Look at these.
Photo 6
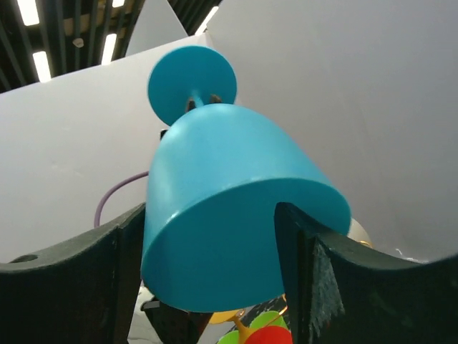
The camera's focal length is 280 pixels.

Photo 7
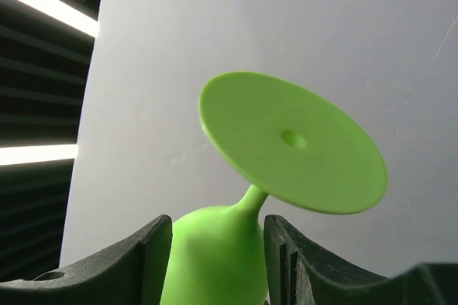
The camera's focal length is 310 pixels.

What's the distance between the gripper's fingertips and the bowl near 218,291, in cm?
Approx. 3.6 cm
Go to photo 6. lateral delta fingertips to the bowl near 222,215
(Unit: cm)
Right by 0.5 cm
